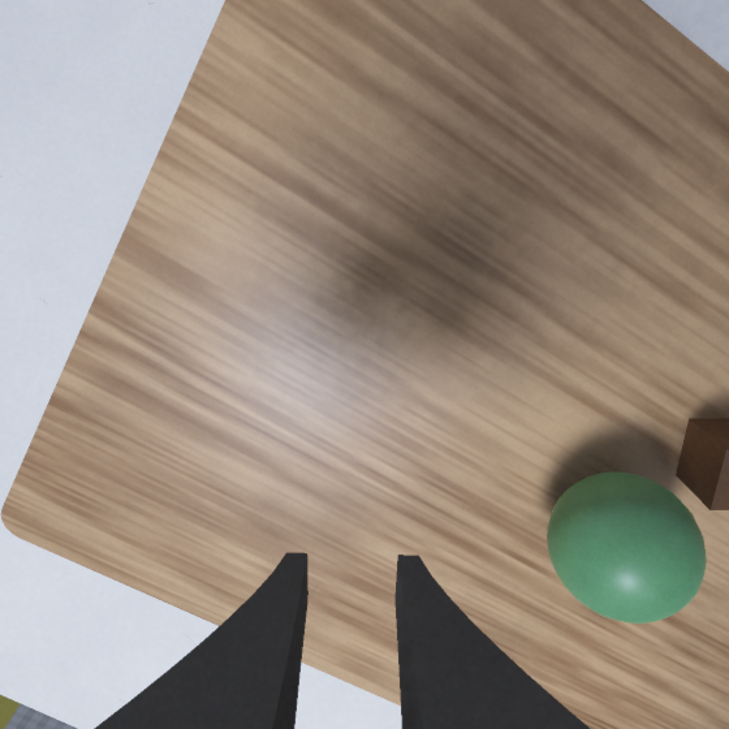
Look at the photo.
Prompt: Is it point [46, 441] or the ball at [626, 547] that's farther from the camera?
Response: point [46, 441]

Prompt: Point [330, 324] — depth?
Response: 21.8 cm

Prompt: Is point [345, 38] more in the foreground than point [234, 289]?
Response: yes

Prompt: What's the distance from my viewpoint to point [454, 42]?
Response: 18.1 cm

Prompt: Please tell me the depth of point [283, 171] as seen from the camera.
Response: 19.7 cm

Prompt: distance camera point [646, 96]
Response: 18.7 cm

